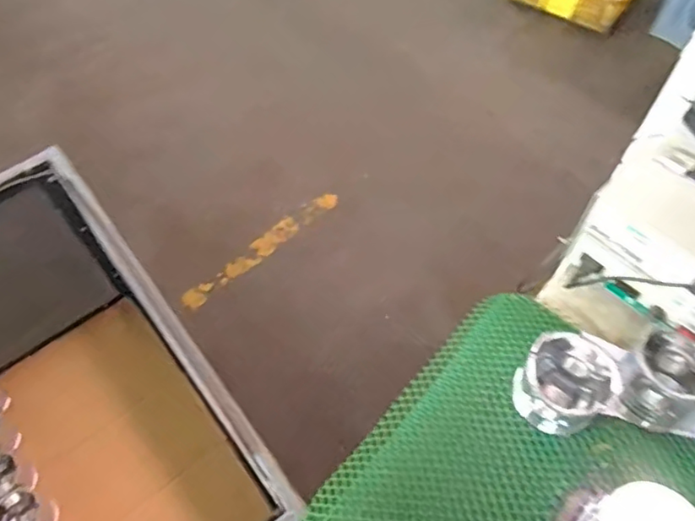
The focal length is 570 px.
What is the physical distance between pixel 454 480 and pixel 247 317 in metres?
0.98

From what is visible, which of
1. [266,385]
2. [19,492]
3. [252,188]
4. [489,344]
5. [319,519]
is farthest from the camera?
[252,188]

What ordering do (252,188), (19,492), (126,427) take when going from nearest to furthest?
(19,492), (126,427), (252,188)

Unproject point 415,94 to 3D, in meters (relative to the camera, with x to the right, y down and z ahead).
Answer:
(0.254, -0.616, 2.127)

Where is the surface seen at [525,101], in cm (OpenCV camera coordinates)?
(60.8, -54.3, 196.0)

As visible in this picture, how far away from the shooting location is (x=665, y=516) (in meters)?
0.49

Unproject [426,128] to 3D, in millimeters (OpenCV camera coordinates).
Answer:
(285, -474, 2061)

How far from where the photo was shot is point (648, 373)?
617 mm

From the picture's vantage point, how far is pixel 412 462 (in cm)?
62.8

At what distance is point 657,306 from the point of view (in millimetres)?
701

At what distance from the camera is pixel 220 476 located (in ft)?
3.75

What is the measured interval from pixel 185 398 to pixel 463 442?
30.23 inches

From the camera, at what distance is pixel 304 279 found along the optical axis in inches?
60.54

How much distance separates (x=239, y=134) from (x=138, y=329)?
98.1 centimetres

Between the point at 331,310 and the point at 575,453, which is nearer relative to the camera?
the point at 575,453

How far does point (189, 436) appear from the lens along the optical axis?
119.1 cm

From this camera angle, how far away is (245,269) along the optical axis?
5.213 feet

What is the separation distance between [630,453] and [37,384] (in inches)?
44.98

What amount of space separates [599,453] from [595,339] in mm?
140

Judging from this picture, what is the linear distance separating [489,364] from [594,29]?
1.73m

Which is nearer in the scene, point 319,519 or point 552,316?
point 319,519

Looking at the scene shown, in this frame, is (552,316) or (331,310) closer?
(552,316)

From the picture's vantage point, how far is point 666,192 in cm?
66.0
